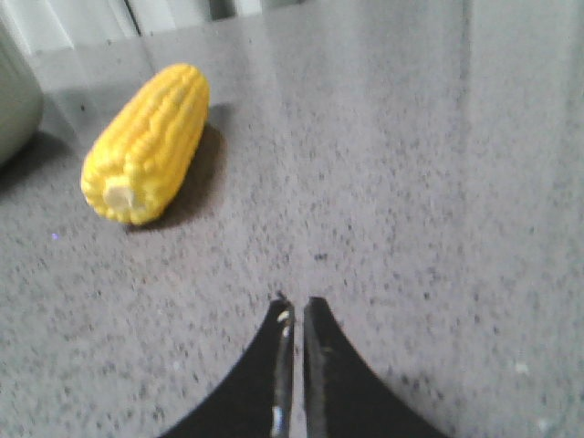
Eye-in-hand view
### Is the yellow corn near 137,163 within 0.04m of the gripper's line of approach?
no

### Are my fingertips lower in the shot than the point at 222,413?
no

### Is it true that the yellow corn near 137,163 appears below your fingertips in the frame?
no

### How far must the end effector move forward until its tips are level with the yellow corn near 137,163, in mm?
118mm

